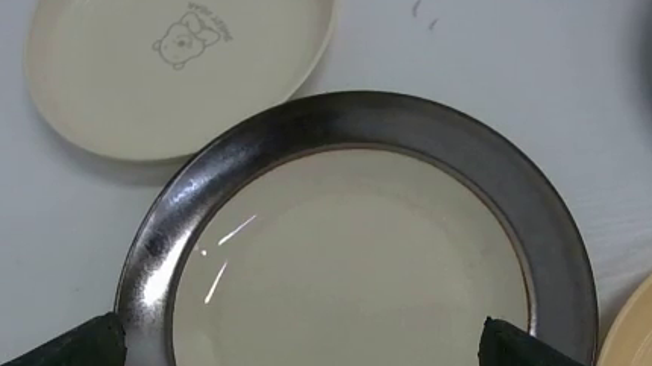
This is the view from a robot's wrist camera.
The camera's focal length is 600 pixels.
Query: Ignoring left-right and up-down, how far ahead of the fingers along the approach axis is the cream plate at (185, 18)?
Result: 278 mm
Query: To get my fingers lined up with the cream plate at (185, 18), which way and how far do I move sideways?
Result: left by 84 mm
